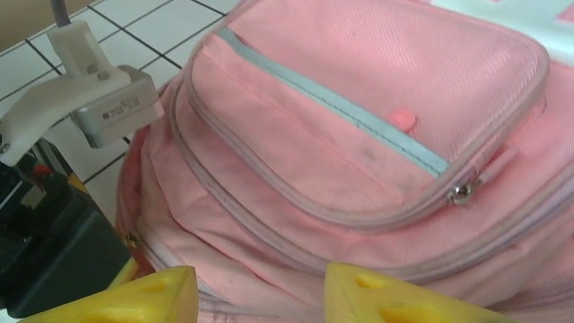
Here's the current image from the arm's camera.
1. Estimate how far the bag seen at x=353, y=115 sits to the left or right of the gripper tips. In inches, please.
right: 2.1 inches
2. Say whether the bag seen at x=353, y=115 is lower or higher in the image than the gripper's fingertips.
higher
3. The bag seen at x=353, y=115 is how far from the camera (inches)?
~8.5 inches
